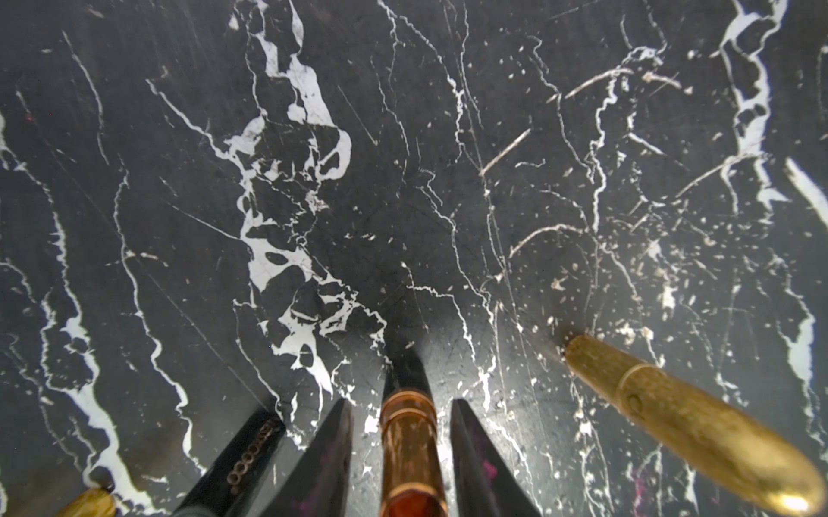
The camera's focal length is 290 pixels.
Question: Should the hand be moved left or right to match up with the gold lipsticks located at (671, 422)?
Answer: Right

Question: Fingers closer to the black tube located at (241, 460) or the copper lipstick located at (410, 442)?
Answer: The copper lipstick

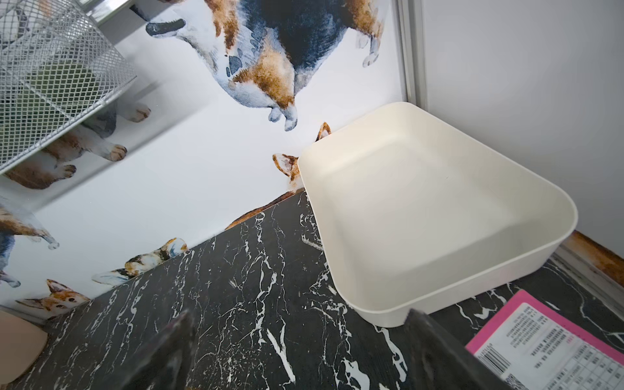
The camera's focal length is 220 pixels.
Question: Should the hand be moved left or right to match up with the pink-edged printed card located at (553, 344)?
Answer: Right

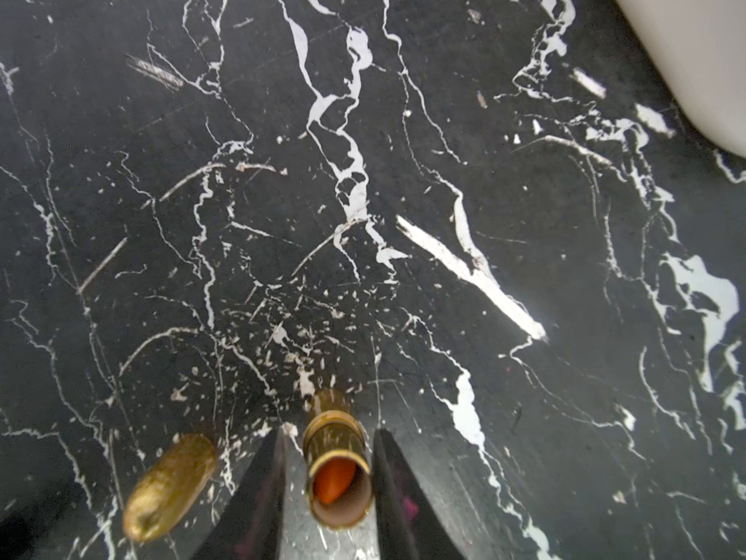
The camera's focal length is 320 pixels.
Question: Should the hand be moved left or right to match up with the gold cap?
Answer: Left

